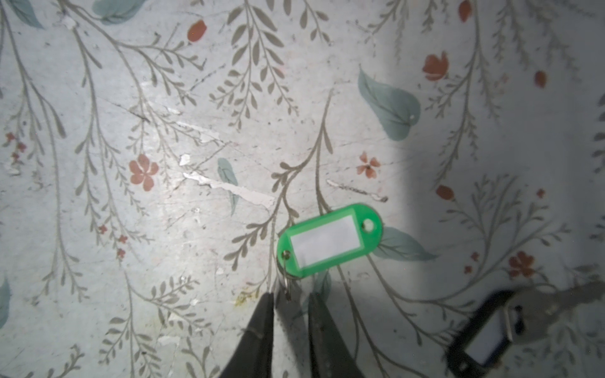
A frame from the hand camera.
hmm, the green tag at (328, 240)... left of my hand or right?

Right.

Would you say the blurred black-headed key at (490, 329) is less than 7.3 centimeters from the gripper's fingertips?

No.

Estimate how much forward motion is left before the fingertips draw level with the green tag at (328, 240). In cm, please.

Around 1.3 centimeters.

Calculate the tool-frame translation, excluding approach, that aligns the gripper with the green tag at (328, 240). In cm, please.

Right: 1.8 centimeters, then up: 2.3 centimeters.

